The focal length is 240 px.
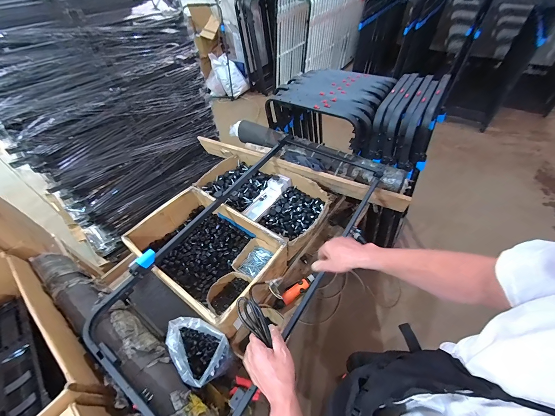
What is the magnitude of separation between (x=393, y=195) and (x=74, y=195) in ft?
5.437

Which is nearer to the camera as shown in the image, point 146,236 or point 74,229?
point 146,236

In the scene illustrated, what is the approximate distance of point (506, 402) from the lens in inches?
8.91

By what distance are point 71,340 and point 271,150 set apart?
1.005m

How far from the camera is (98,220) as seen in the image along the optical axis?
1.492 meters

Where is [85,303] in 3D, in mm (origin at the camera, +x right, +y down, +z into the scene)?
(-577, 287, 723)

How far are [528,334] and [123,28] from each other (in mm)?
1679

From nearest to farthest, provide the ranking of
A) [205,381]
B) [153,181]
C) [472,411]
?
[472,411] < [205,381] < [153,181]

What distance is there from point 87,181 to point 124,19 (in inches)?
33.83

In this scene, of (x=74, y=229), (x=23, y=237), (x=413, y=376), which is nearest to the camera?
(x=413, y=376)

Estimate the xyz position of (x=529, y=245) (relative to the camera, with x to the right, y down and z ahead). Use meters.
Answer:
(0.355, 0.052, 0.337)

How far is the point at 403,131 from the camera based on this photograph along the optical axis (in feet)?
3.356

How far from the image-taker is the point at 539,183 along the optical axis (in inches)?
79.51

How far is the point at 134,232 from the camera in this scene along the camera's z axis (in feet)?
3.082

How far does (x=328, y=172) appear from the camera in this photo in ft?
3.636

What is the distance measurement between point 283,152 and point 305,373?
1195 millimetres

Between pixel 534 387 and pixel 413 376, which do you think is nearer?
pixel 534 387

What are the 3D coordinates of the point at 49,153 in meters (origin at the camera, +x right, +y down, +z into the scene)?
(-1.095, -0.261, 1.157)

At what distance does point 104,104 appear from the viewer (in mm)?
1205

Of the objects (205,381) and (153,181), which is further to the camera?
(153,181)

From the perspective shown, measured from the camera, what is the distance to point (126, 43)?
46.92 inches

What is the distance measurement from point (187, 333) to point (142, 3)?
150.7 cm

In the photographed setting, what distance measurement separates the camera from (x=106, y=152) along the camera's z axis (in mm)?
1347
